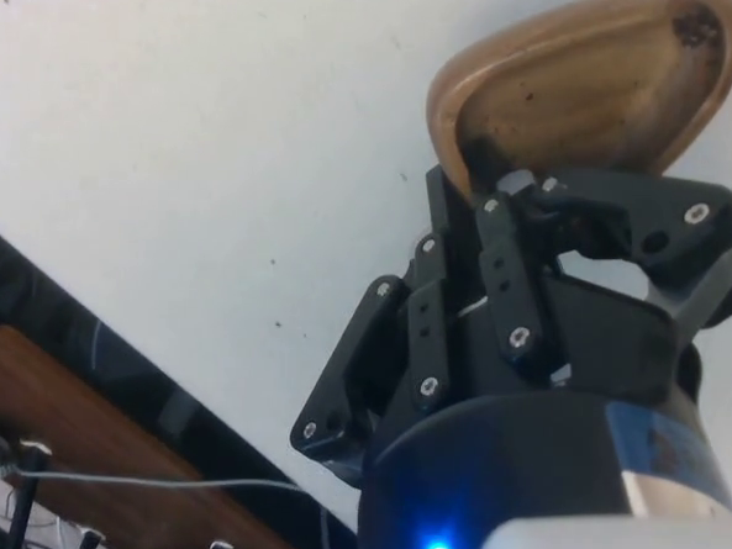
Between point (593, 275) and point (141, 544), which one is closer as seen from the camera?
point (593, 275)

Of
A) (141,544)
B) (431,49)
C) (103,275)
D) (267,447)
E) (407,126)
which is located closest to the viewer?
(431,49)

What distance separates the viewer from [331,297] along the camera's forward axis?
0.449 meters

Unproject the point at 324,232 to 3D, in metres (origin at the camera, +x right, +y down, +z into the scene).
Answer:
(-0.023, -0.023, 0.408)

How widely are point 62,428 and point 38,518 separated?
0.436m

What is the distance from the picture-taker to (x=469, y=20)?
292 millimetres

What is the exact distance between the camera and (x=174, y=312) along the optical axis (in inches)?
20.31

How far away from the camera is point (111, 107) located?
0.389 meters

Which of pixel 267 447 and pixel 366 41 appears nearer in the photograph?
pixel 366 41

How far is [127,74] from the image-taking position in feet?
1.210

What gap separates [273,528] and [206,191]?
1.892 ft

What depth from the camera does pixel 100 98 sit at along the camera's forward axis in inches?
15.20

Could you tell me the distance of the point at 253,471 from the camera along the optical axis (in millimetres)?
798

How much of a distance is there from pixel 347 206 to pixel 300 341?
0.138 metres

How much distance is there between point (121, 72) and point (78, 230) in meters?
0.145

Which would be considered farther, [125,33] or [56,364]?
[56,364]

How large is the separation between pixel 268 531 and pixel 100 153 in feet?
1.934

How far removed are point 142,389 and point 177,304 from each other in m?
0.247

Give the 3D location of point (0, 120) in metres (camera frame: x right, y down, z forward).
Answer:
(-0.201, -0.085, 0.423)

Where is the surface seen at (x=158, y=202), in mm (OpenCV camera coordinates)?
(-118, -41, 433)

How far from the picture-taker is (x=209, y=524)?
91.5 centimetres

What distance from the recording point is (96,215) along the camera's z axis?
461mm

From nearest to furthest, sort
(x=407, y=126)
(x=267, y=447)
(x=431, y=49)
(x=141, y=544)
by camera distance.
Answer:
1. (x=431, y=49)
2. (x=407, y=126)
3. (x=267, y=447)
4. (x=141, y=544)
